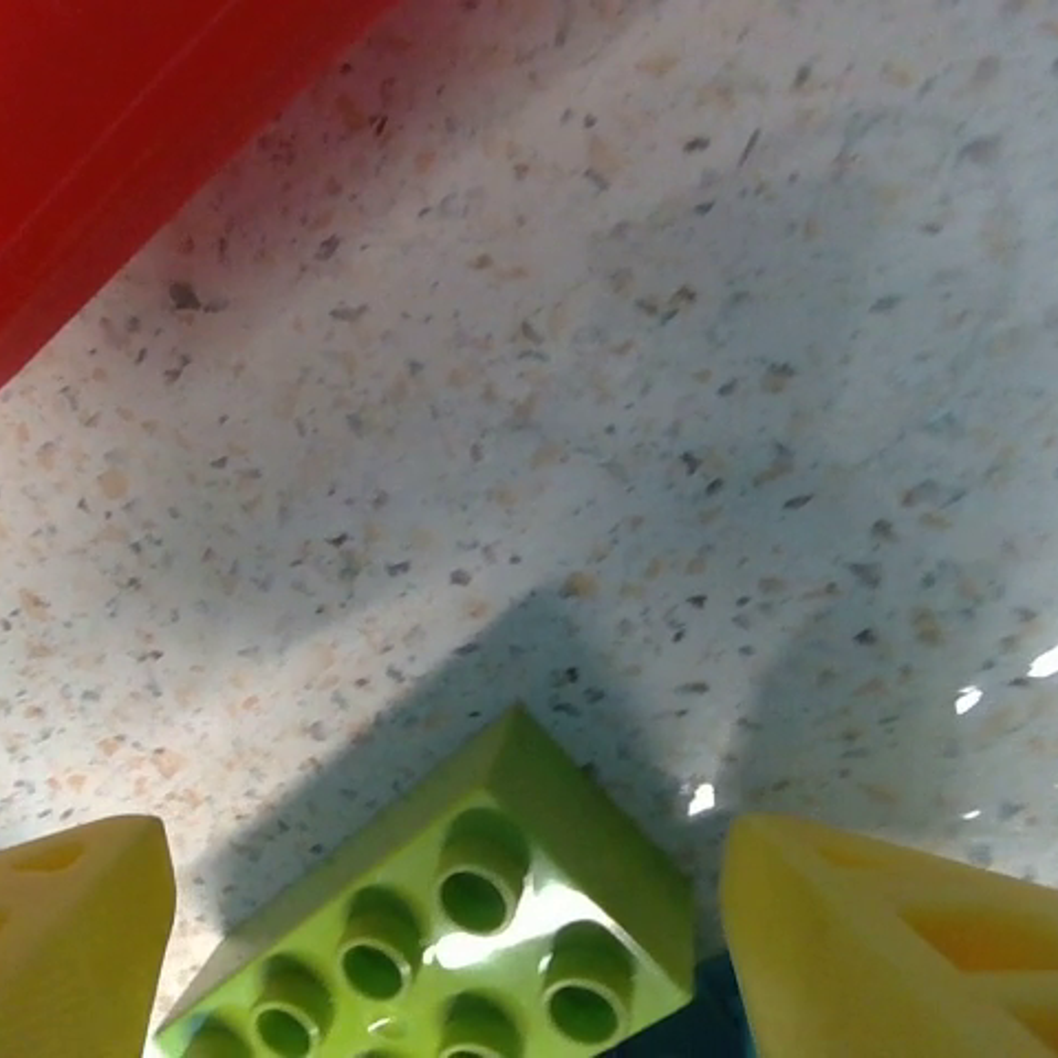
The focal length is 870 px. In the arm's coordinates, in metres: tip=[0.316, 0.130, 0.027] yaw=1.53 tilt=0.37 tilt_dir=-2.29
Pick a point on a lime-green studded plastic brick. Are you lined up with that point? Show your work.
Lime-green studded plastic brick: pixel (501, 920)
Where the gripper would land: (445, 858)
Offset right in the image ≈ 0.007 m
Offset up in the image ≈ -0.004 m
Image right, in the arm's axes = (cos(yaw), sin(yaw)) = (cos(1.53), sin(1.53)) = (0.041, 0.999)
Image up, in the arm's axes = (-sin(yaw), cos(yaw)) = (-0.999, 0.041)
Move = offset right * image right + offset up * image up = 0.007 * (0.041, 0.999) + (-0.004) * (-0.999, 0.041) = (0.004, 0.007) m
Target = tip + move = (0.316, 0.130) + (0.004, 0.007) = (0.320, 0.137) m
Distance to move = sqrt(0.004^2 + 0.007^2) = 0.008 m
Lined up (within 0.02 m)? 0.008 < 0.02, so yes
